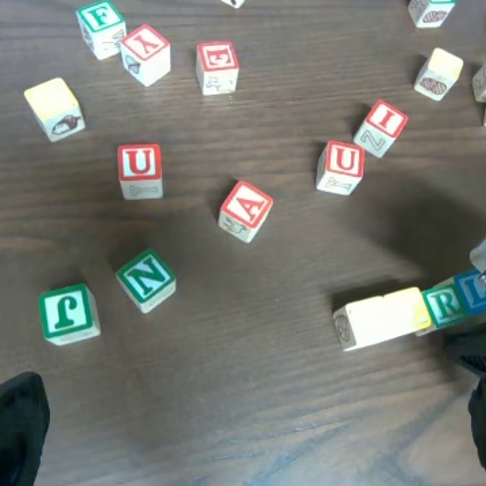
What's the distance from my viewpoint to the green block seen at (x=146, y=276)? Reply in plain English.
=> The green block seen at (x=146, y=276) sits 29 cm from the camera.
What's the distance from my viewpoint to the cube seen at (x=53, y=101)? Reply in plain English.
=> The cube seen at (x=53, y=101) sits 32 cm from the camera.
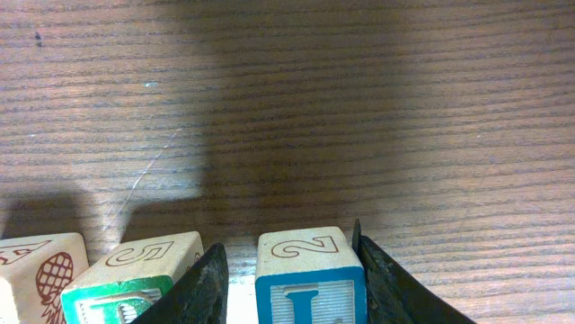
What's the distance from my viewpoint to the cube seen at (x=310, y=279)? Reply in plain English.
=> The cube seen at (x=310, y=279) sits 7 cm from the camera.
